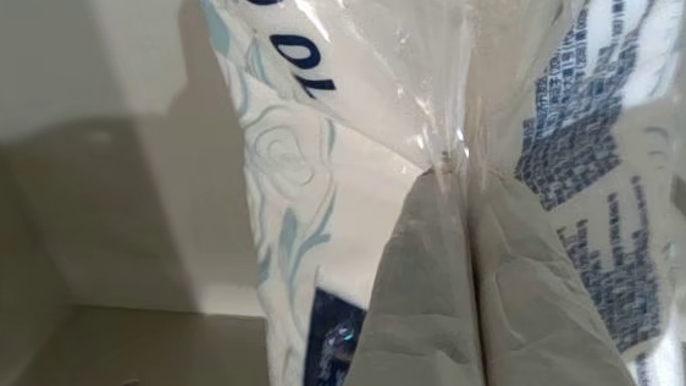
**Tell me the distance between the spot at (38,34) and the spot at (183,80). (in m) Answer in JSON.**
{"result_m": 0.052}

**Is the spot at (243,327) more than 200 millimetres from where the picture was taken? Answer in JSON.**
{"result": true}

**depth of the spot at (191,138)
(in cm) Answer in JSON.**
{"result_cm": 28.8}

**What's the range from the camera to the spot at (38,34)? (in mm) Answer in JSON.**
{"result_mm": 279}

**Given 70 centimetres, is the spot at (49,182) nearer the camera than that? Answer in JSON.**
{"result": true}

